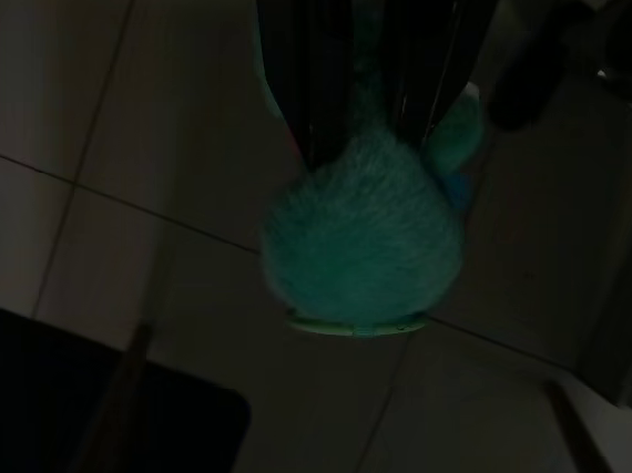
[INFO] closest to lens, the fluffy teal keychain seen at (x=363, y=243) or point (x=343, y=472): The fluffy teal keychain seen at (x=363, y=243).
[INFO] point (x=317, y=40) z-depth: 7.3 centimetres.
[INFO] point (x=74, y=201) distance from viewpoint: 73.5 centimetres.
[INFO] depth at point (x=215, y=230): 75.0 centimetres.
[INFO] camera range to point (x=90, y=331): 78.0 centimetres.
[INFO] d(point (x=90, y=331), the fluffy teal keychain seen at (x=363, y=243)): 81.9 centimetres.
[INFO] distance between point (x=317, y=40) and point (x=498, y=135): 70.0 centimetres.
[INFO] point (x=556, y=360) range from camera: 76.6 centimetres.
